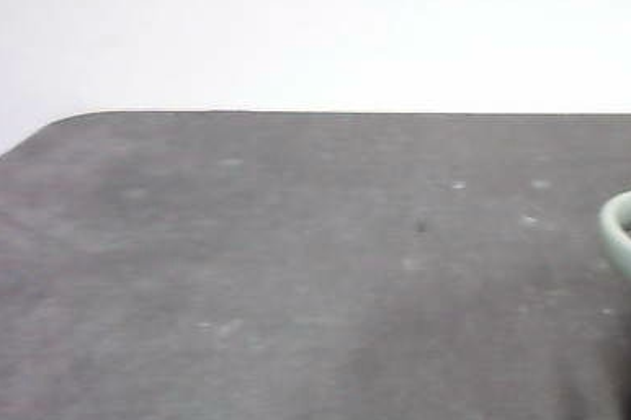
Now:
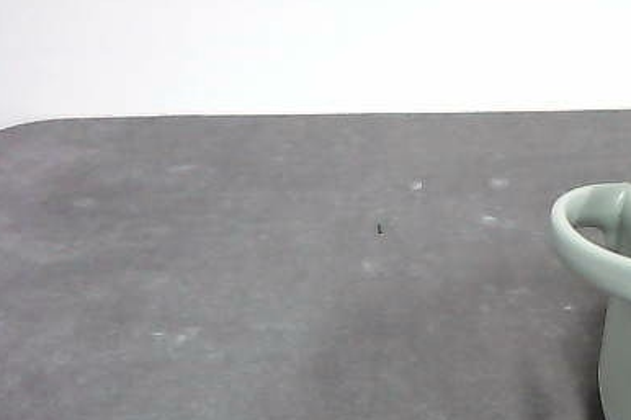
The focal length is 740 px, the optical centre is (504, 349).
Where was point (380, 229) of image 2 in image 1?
[421, 228]
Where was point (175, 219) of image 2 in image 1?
[222, 213]
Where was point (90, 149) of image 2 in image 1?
[142, 142]
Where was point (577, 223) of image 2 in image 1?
[626, 226]
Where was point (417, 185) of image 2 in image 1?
[459, 185]
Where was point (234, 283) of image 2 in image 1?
[278, 277]
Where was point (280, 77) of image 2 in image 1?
[327, 75]
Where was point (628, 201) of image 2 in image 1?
out of view
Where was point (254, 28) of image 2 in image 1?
[304, 26]
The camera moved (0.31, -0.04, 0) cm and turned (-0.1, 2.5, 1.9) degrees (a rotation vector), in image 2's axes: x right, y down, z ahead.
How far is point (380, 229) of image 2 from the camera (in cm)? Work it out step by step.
Match in image 1: (421, 228)
Lens distortion: small
Without the rotation = (421, 228) rotated by (0.1, -2.5, -1.9) degrees = (384, 229)
Shift in x = 384 - 380 = 4 px, too small to triangulate
Depth: about 50.2 cm
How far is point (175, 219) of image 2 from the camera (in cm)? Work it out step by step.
Match in image 1: (222, 213)
Lens distortion: small
Without the rotation = (222, 213) rotated by (0.1, -2.5, -1.9) degrees = (180, 219)
Shift in x = 180 - 175 = 5 px, too small to triangulate
Depth: about 51.2 cm
